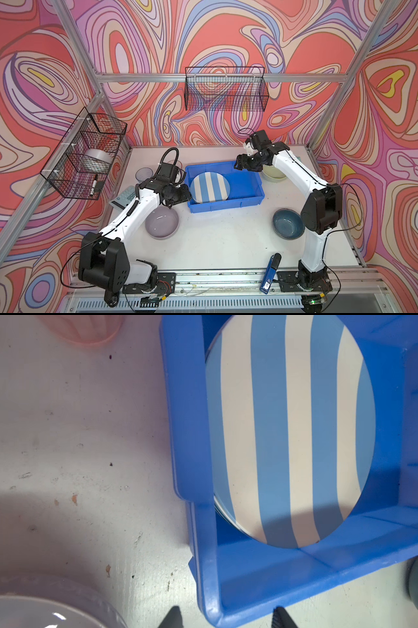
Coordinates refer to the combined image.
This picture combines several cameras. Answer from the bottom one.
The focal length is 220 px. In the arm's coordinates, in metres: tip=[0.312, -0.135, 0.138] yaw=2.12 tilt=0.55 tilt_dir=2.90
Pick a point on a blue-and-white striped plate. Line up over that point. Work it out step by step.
Blue-and-white striped plate: at (288, 424)
Spot straight below the gripper: (202, 587)
Error right in the image ≈ 0.095 m
Error up in the image ≈ 0.103 m
Image right, in the arm's axes = (cos(yaw), sin(yaw)) = (cos(2.12), sin(2.12)) = (-0.522, 0.853)
Image up, in the arm's axes = (-sin(yaw), cos(yaw)) = (-0.853, -0.522)
Move = error right × image right + error up × image up = 0.095 × (-0.522, 0.853) + 0.103 × (-0.853, -0.522) = (-0.137, 0.027) m
Goal = tip + move = (0.312, -0.135) + (-0.137, 0.027) = (0.175, -0.108) m
Distance to move = √((-0.137)² + 0.027²) = 0.140 m
Lined up before moving (within 0.02 m)? 0.140 ≥ 0.02, so no
